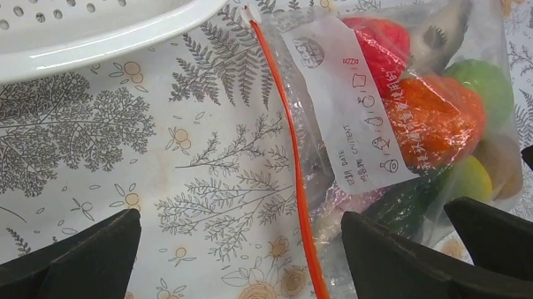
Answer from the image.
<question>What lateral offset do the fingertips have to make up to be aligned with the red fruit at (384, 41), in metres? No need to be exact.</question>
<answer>0.10 m to the right</answer>
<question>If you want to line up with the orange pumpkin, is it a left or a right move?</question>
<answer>Right</answer>
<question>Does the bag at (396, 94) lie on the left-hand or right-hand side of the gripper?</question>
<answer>Right</answer>
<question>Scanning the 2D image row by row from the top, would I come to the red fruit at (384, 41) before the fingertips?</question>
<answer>Yes</answer>
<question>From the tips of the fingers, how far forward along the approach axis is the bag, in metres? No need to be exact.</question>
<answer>Approx. 0.13 m</answer>
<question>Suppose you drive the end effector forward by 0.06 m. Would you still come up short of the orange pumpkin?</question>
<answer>Yes</answer>
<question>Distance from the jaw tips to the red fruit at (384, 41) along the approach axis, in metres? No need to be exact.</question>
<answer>Approx. 0.16 m</answer>
